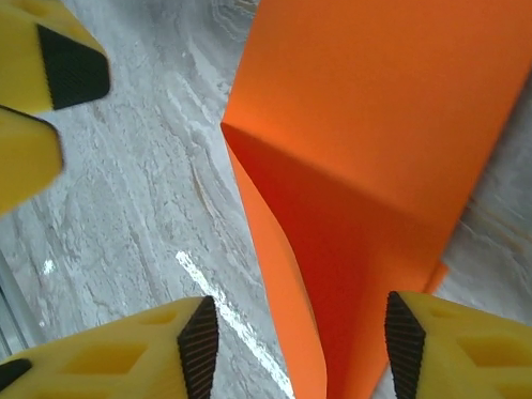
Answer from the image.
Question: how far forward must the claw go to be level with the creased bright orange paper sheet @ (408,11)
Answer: 5.6 centimeters.

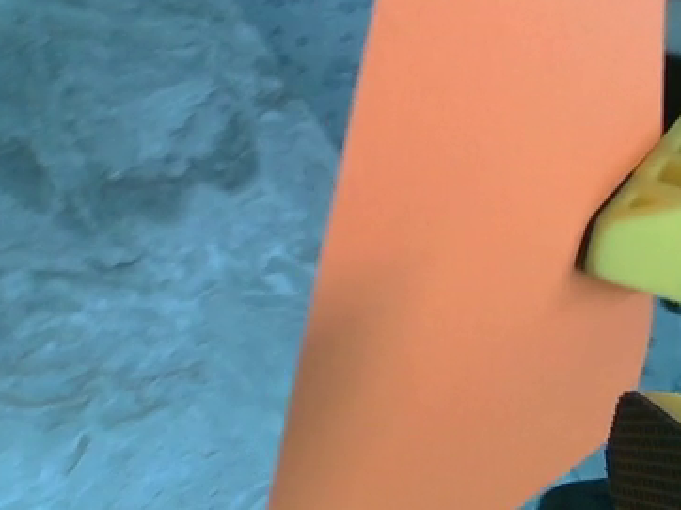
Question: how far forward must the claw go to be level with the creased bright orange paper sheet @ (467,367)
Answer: 5.0 centimeters.

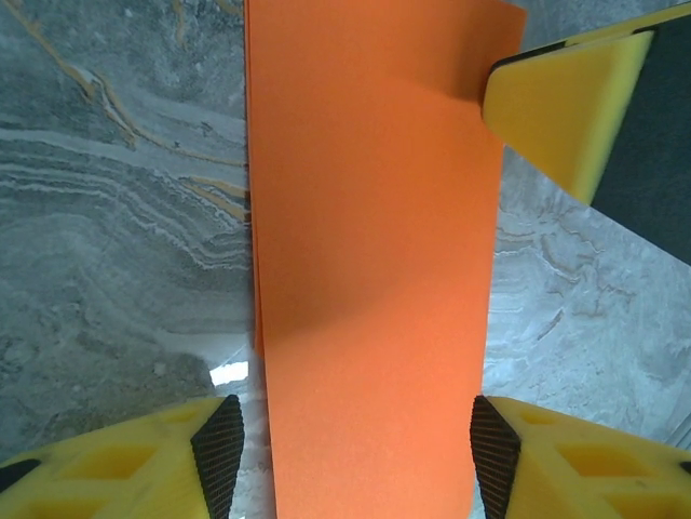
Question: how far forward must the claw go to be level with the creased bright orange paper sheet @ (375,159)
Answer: 4.4 centimeters.

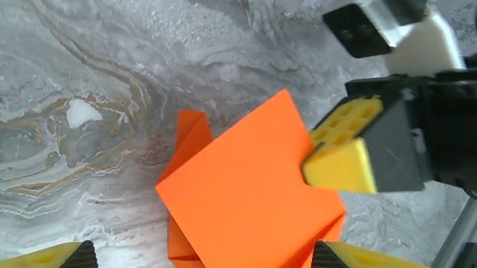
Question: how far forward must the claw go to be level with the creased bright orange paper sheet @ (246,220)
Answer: 8.5 centimeters.

